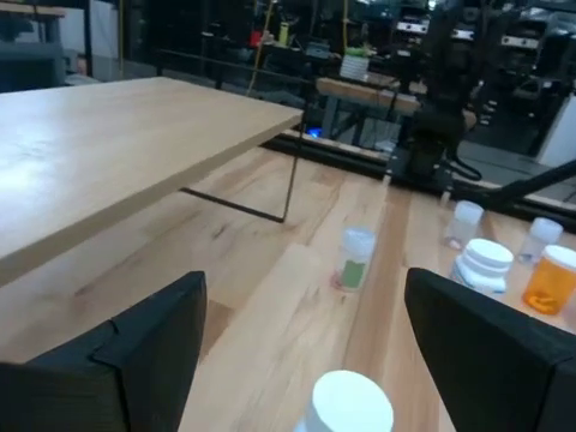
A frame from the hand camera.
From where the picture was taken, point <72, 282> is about 0.34 m away.
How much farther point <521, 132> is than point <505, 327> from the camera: 3.53 m.
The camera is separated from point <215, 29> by 3.44 m.
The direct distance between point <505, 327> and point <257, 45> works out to 3.42 m.
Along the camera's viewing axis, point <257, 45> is 3.17 m out.
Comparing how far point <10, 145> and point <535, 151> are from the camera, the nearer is point <10, 145>.
